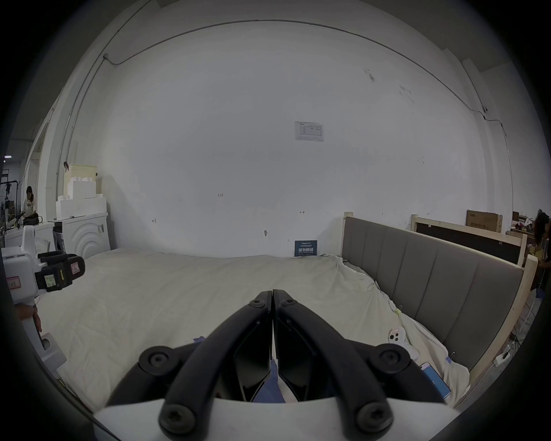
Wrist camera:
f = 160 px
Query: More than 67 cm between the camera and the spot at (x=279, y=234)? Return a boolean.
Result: True
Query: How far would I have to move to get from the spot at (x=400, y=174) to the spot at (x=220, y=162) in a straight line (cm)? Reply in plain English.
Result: Measured point to point, the spot at (x=400, y=174) and the spot at (x=220, y=162) are 159.5 cm apart.
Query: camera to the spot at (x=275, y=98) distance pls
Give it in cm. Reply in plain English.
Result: Judging by eye, the spot at (x=275, y=98) is 108.9 cm from the camera.
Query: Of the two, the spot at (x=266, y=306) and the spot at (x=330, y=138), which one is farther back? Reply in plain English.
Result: When the spot at (x=266, y=306) and the spot at (x=330, y=138) are compared by camera distance, the farther is the spot at (x=330, y=138).
